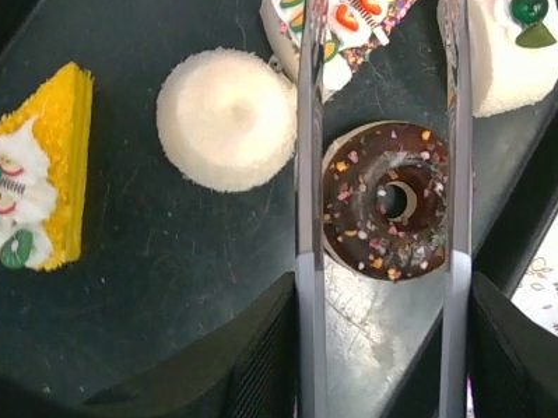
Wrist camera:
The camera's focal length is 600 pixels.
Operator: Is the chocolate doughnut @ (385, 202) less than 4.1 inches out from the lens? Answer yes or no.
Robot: no
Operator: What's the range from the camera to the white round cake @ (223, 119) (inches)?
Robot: 9.2 inches
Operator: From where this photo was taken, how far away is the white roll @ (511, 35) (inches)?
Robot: 8.7 inches
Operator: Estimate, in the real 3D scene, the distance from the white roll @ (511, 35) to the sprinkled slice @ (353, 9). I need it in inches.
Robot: 2.5 inches
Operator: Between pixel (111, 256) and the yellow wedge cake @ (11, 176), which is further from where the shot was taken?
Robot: pixel (111, 256)
